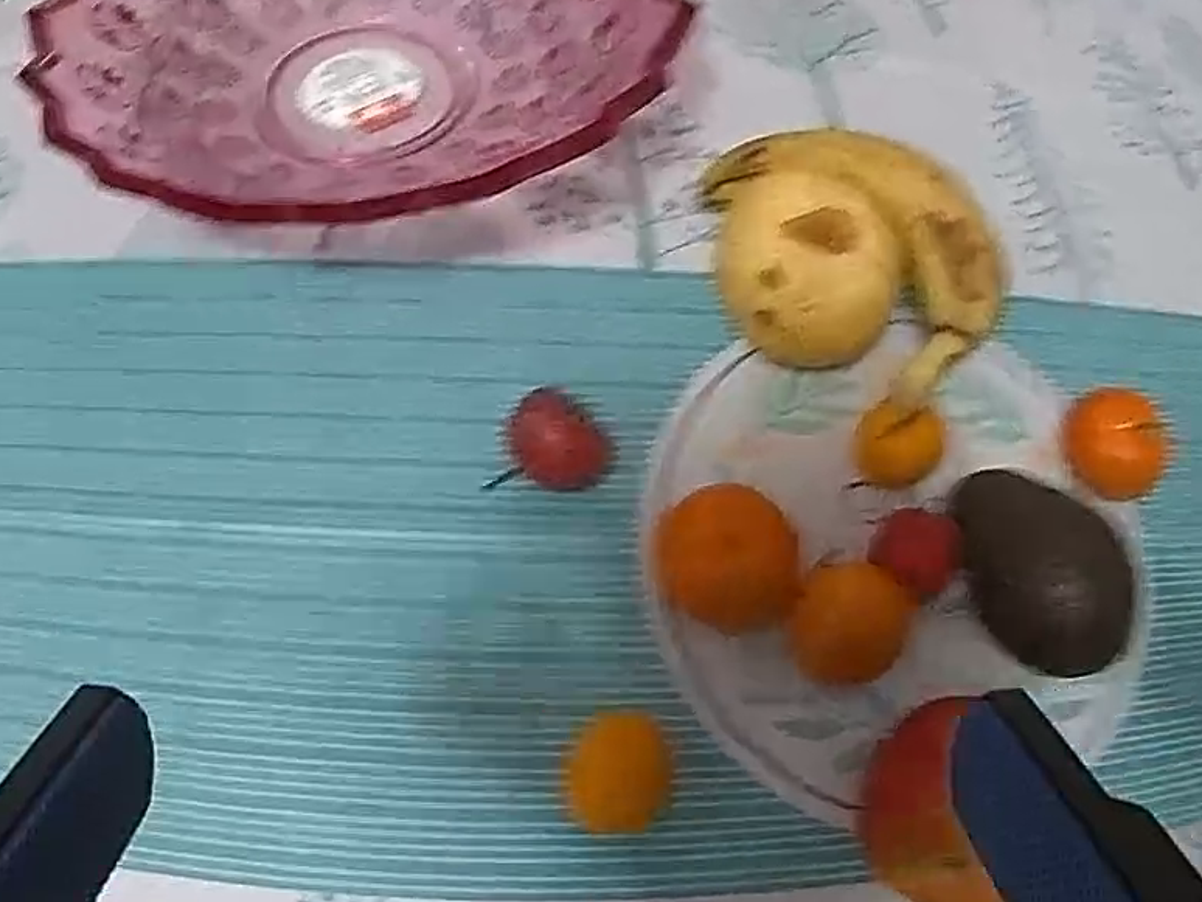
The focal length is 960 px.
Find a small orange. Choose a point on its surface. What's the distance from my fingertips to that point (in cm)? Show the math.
Where the fingertips would meet: pixel (538, 675), depth ≈ 13.1 cm
Small orange: pixel (617, 773), depth ≈ 25.6 cm
Ahead = object depth - fingertip depth = 25.6 - 13.1 = 12.5 cm
Right of the fingertips ≈ 2.2 cm
Down from the fingertips ≈ 6.3 cm
Total distance = sqrt(ahead^2 + right^2 + down^2) = sqrt(12.5^2 + 2.2^2 + 6.3^2) = 14.2 cm
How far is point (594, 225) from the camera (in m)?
0.380
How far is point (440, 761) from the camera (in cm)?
27.9
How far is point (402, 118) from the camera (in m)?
0.401
